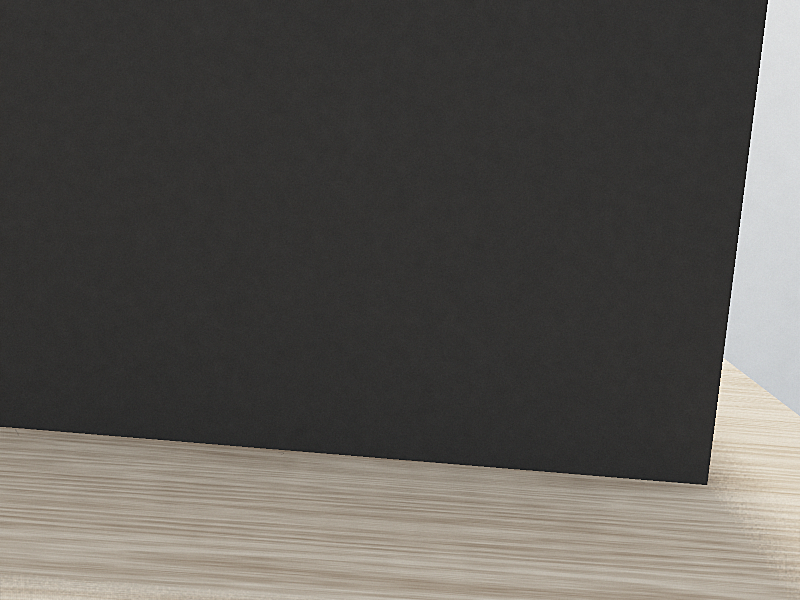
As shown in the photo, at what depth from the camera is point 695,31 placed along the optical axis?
416 millimetres

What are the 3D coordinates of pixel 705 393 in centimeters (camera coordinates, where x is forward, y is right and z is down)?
(43.4, 9.8, 3.0)

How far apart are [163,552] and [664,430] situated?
177 millimetres

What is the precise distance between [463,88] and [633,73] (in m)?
0.05

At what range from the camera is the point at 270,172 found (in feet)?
1.39

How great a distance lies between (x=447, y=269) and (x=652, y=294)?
66 mm

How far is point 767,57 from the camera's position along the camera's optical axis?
270.4cm

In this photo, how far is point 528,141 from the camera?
0.42 meters

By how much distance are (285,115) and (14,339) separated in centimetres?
11.2

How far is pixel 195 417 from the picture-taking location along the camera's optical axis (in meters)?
0.43

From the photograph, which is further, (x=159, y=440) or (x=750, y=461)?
(x=750, y=461)

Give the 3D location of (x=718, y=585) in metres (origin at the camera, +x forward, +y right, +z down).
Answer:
(0.346, 0.082, 0.073)

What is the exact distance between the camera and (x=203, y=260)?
42.7cm

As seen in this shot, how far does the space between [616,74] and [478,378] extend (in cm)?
10.5

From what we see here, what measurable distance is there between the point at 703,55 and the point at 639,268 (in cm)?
6.9

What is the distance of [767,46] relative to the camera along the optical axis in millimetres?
2701

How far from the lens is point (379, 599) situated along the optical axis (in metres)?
0.32

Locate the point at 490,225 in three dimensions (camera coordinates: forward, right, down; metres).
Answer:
(0.425, 0.029, -0.023)

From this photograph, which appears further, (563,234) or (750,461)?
(750,461)

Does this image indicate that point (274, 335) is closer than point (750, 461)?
Yes

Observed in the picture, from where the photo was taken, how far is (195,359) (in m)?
0.43
